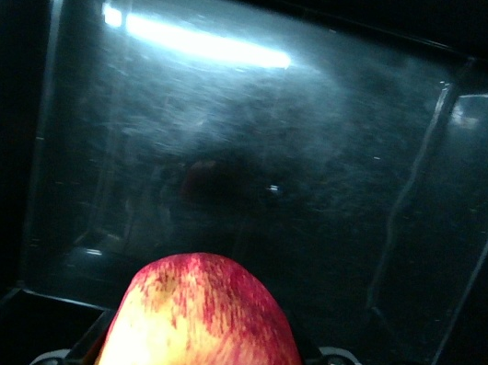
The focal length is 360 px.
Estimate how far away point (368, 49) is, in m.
0.206
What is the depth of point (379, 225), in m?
0.232
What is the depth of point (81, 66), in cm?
20.8
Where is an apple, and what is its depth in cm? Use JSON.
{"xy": [200, 334], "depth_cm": 9.6}
